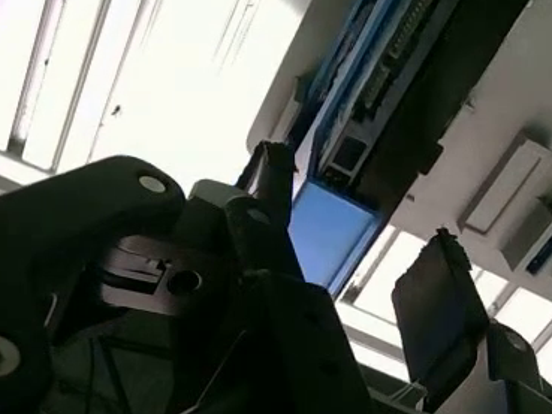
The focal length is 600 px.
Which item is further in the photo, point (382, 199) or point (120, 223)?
point (382, 199)

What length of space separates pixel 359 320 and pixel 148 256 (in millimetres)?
268

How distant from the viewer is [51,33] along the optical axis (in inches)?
11.69

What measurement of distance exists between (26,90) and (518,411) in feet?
0.95

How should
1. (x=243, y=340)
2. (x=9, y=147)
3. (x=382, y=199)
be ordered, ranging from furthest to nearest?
1. (x=9, y=147)
2. (x=382, y=199)
3. (x=243, y=340)

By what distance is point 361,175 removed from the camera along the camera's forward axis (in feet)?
0.48

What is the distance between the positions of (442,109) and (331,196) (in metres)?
0.03

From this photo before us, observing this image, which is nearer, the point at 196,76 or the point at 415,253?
the point at 196,76

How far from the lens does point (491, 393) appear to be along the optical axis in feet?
0.32

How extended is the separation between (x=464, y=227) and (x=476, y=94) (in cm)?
6.7

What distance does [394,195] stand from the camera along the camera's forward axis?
0.15 m

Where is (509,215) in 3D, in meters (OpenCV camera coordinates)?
(0.122, 0.005, 0.303)

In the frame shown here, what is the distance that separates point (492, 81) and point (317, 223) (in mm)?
170

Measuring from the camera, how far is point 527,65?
27.4cm

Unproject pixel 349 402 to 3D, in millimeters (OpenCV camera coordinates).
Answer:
(9, 25, 74)

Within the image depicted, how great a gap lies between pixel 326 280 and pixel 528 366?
60mm

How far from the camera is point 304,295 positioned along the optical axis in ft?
0.30

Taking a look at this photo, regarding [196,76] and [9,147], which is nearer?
[196,76]

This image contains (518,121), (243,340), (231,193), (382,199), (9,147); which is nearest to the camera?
(243,340)

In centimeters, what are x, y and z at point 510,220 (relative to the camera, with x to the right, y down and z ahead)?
(12.3, 0.7, 30.5)

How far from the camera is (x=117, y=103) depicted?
309mm

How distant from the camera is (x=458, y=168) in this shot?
29.7cm

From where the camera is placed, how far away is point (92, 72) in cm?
30.3
